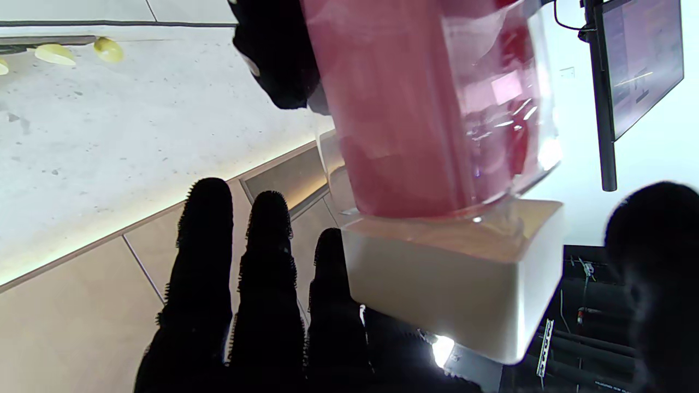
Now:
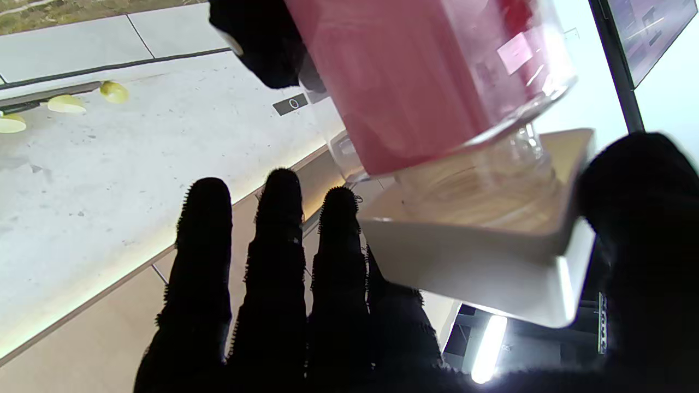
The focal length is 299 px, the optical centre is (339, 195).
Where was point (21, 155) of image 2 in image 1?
[0, 101]
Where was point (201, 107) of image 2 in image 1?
[197, 81]
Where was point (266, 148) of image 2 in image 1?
[257, 133]
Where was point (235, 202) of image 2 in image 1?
hidden
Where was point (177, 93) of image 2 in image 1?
[174, 62]
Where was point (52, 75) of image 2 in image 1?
[45, 21]
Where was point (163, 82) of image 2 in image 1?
[161, 48]
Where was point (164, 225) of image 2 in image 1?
[140, 197]
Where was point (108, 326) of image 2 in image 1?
[68, 291]
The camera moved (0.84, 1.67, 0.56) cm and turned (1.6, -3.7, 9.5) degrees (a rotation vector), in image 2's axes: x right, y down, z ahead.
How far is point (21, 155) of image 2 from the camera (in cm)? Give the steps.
Match in image 1: (0, 101)
Lens distortion: too large to triangulate
Depth ≈ 42.2 cm
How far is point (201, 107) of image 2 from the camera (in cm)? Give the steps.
Match in image 1: (197, 81)
Lens distortion: small
Corrected for the turn = (197, 81) rotated by (-1.6, 3.7, -9.5) degrees = (206, 116)
Parallax in y = 116 - 107 = 9 px, too small to triangulate
Depth ≈ 63.7 cm
